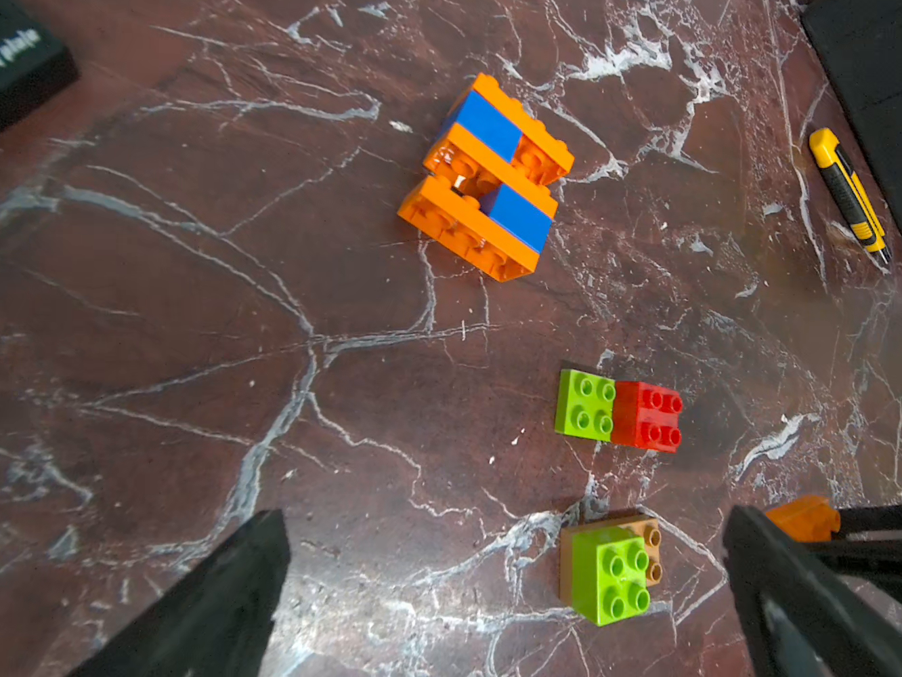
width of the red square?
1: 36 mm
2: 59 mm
1

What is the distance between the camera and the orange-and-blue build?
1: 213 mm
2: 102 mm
1

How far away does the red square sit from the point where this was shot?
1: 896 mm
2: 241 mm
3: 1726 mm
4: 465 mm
2

